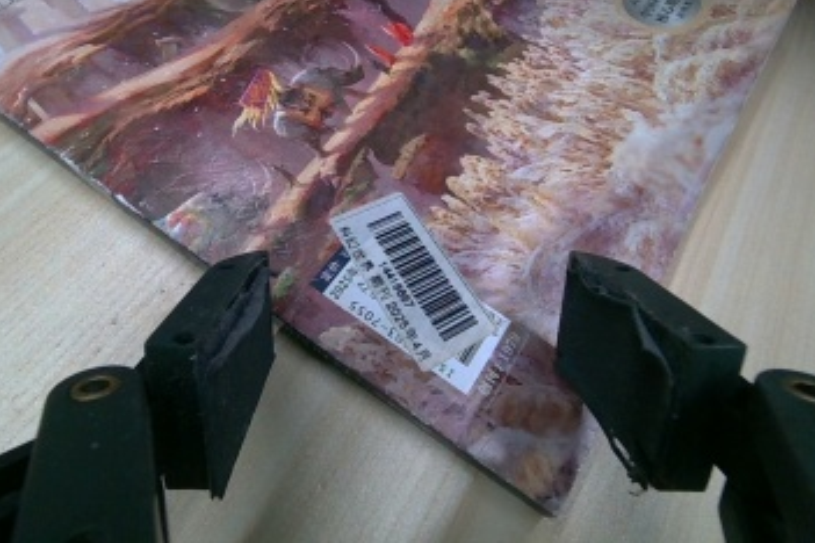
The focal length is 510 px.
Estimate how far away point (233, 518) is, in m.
0.091
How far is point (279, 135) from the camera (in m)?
0.127
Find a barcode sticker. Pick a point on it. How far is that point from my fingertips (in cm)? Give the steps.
Where the fingertips would meet: at (419, 298), depth ≈ 11.4 cm
Barcode sticker: at (416, 286), depth ≈ 11.1 cm
Forward = object depth - fingertip depth = 11.1 - 11.4 = -0.3 cm
Right of the fingertips ≈ -0.1 cm
Down from the fingertips ≈ -0.3 cm
Distance = sqrt(forward^2 + right^2 + down^2) = sqrt((-0.3)^2 + (-0.1)^2 + (-0.3)^2) = 0.4 cm
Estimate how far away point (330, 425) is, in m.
0.101
